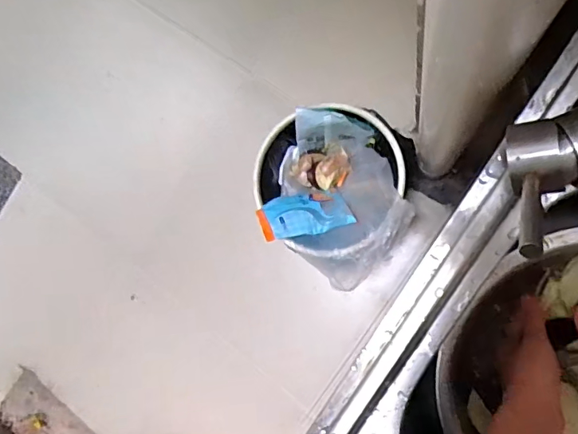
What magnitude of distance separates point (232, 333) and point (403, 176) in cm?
65.3

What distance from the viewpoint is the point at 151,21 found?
1150 mm

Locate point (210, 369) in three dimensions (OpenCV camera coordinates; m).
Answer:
(-0.197, 0.383, 1.172)

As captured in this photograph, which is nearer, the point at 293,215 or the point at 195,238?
the point at 293,215

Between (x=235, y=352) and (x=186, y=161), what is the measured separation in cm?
50.5

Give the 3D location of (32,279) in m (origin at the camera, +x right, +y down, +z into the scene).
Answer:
(-0.685, 0.167, 1.261)

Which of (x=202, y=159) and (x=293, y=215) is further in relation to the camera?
(x=202, y=159)

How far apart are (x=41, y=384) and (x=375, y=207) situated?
39.79 inches

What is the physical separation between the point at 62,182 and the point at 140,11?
1.588ft

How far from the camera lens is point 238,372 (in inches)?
45.69

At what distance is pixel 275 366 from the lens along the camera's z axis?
1153 mm

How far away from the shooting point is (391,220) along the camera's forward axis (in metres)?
0.72

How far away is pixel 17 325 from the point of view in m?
1.23

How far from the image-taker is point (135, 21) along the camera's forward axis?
114.7 centimetres

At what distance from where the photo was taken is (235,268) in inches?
47.83

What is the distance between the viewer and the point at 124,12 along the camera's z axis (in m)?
1.14

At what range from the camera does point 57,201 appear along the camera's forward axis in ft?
4.09

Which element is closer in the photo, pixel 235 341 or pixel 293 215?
pixel 293 215

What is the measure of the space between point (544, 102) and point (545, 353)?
8.17 inches

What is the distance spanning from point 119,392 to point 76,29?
36.35 inches

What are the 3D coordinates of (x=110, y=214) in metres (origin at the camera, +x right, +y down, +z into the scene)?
(-0.474, -0.008, 1.249)
